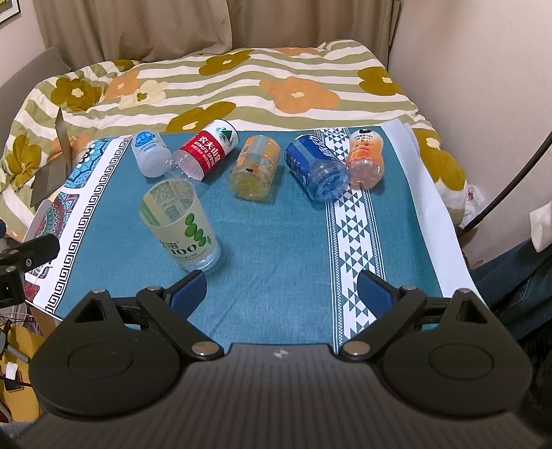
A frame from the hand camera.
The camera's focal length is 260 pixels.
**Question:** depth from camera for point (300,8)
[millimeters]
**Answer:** 1070 millimeters

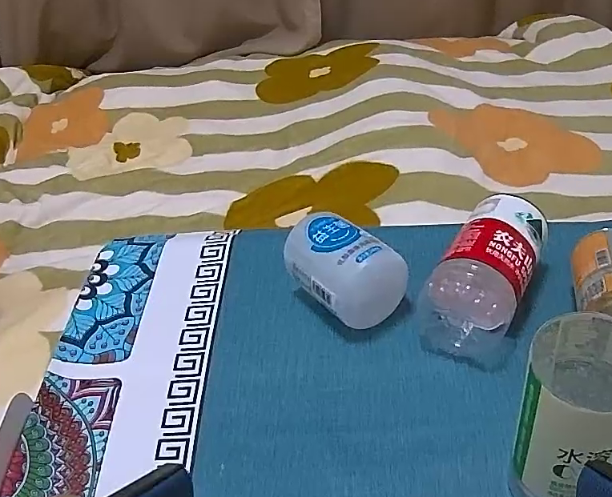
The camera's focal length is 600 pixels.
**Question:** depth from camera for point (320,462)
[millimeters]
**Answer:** 330 millimeters

